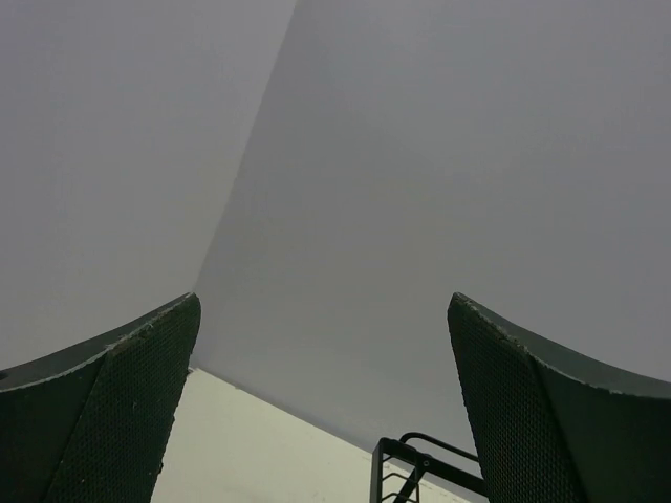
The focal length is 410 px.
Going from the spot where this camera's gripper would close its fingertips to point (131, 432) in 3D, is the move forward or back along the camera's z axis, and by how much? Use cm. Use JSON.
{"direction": "back", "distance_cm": 4.7}

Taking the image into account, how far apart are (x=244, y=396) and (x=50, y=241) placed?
52.4cm

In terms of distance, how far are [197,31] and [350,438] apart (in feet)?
2.356

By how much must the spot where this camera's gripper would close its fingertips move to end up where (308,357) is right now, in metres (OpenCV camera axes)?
(-0.055, 0.169, 0.618)

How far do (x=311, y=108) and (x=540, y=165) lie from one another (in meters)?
0.367

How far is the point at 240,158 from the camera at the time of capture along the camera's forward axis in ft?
2.257

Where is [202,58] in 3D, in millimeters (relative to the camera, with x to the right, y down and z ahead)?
(-158, -222, 458)

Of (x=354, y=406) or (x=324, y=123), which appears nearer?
(x=324, y=123)

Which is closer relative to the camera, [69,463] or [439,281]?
[69,463]

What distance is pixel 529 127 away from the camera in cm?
61.5

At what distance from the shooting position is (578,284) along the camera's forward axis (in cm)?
66.1

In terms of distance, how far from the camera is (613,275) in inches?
25.54

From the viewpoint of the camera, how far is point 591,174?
61.8 centimetres

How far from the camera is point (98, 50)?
0.318 m

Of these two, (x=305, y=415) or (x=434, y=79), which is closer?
(x=434, y=79)

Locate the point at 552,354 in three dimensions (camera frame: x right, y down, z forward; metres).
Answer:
(0.046, 0.022, 0.089)

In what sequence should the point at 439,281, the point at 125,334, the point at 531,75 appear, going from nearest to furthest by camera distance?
the point at 125,334, the point at 531,75, the point at 439,281

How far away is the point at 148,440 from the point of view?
110mm

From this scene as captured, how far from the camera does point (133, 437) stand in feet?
0.336

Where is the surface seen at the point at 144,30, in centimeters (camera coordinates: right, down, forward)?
(-17.4, -19.7, 35.5)

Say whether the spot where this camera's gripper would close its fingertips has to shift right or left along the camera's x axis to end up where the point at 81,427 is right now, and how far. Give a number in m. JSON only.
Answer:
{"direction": "left", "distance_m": 0.045}

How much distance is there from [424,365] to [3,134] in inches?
25.96

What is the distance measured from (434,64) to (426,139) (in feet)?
0.362

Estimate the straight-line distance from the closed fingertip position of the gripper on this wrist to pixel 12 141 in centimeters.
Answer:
28.1

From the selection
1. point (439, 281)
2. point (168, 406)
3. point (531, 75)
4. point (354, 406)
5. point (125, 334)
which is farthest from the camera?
point (354, 406)

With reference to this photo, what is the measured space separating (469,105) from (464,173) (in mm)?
102

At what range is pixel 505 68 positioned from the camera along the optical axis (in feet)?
1.970
